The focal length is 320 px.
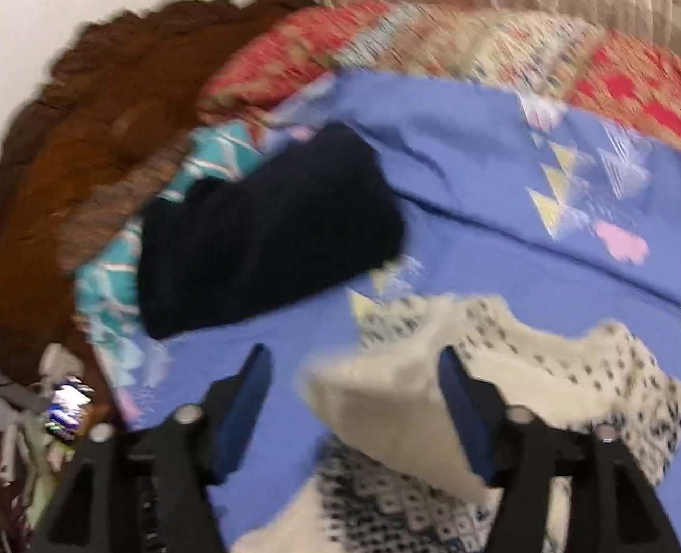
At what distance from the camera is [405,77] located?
18.72 inches

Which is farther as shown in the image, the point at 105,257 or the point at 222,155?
the point at 222,155

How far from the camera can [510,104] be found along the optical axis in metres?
0.374

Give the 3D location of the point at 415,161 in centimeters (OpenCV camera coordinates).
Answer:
(11.7, -18.2, 47.2)

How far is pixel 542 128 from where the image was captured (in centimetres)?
35.1

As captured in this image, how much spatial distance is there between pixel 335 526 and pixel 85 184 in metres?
0.946

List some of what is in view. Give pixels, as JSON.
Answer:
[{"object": "brown blanket", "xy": [68, 164]}]

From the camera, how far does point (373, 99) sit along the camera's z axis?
1.678 ft

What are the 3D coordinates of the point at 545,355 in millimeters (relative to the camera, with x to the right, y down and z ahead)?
(207, 81, 270)

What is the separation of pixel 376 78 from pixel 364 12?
0.836ft

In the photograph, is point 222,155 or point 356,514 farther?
point 222,155

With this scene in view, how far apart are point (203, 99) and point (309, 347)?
0.726 meters

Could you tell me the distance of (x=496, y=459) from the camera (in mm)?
62

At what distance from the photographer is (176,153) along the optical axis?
0.576 metres

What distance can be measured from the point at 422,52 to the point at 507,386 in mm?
538

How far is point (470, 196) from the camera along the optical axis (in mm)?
417

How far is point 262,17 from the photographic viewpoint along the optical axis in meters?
0.824

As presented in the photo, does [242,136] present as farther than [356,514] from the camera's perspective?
Yes
